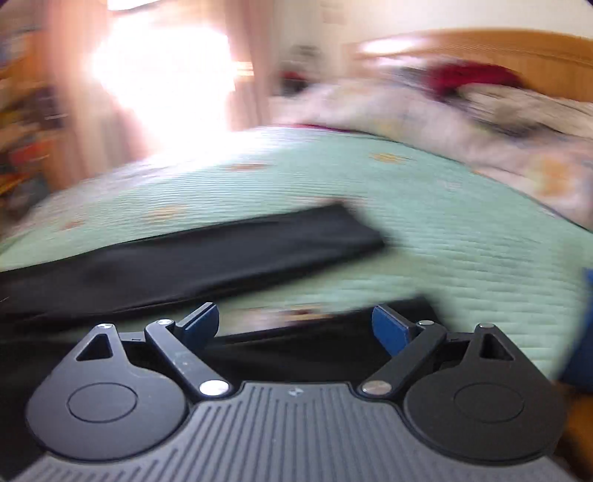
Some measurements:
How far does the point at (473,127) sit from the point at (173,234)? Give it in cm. 62.2cm
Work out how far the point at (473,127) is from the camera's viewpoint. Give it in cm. 47.7cm
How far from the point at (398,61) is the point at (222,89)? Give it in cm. 147.8cm
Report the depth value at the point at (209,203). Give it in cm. 47.1cm
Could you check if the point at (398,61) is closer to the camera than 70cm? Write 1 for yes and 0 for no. 0
